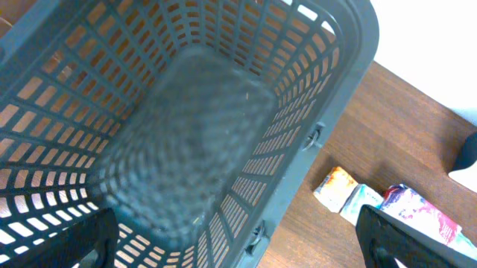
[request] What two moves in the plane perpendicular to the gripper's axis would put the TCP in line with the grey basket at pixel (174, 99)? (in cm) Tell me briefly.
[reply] Shift 12.6 centimeters to the left and 7.4 centimeters down.
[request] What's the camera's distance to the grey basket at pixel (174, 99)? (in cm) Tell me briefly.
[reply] Close to 47.4 centimeters.
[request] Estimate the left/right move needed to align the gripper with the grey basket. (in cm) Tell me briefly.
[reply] I'd say 12.6 centimeters to the left.
